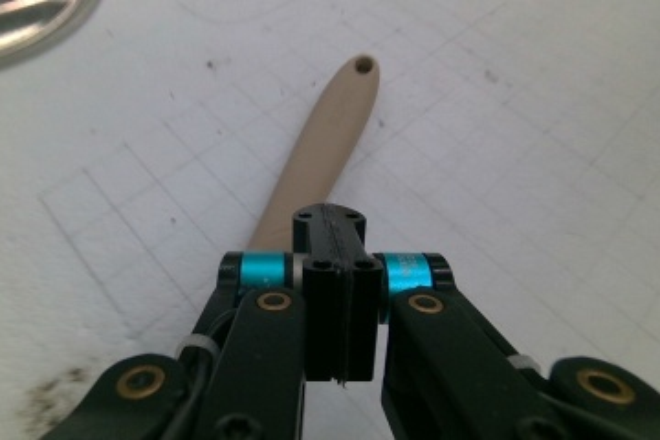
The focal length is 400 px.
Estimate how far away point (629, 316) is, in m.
0.150
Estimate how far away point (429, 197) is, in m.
0.170
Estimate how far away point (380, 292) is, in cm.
7.5
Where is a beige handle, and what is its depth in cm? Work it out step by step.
Location: (338, 116)
Edge pixels: (295, 145), (342, 169)
Apparent size = sqrt((342 - 295)^2 + (169 - 145)^2) = 53 px
Actual size ≈ 2.2 cm
Depth = focal length * actual size / apparent size = 400 * 2.2 / 53 = 16.6 cm
